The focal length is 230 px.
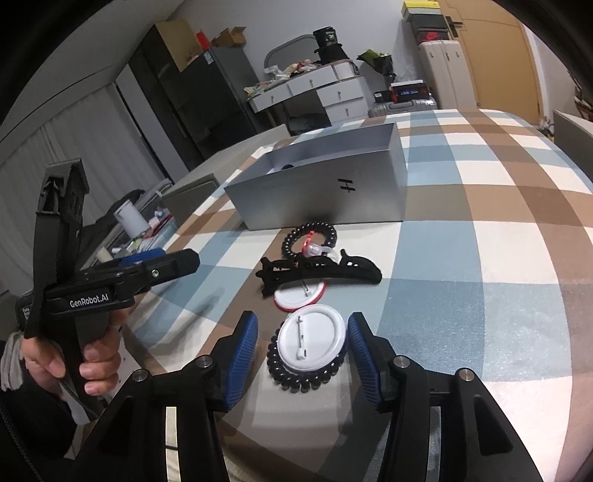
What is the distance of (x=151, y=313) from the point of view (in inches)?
9.29

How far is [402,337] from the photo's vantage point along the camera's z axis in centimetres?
11.2

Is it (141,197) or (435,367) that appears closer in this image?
(435,367)

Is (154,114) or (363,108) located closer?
(363,108)

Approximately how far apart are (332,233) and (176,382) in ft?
0.527

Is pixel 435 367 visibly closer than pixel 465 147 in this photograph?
Yes

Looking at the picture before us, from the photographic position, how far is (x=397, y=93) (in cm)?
105.0

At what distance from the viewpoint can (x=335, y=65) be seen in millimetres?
1204

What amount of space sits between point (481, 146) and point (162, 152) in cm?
336.2

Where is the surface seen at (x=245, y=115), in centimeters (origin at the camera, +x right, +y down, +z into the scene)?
(-52.0, -127.6, 172.3)

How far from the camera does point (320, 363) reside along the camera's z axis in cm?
11.0

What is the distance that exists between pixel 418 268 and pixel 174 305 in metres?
0.244

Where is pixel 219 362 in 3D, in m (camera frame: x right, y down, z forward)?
(-0.033, 0.042, 0.081)

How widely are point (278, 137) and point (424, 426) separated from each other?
76.4cm

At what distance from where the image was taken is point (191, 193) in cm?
60.4

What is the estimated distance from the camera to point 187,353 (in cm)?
16.5

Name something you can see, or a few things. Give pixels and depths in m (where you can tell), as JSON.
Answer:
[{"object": "checked tablecloth", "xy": [463, 259], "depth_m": 0.127}, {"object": "long black hair clip", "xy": [322, 268], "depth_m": 0.154}, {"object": "black spiral hair tie", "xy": [309, 241]}, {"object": "grey box", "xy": [326, 193], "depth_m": 0.191}, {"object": "white pin badge", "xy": [310, 342], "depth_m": 0.121}]

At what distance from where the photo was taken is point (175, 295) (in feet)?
0.790
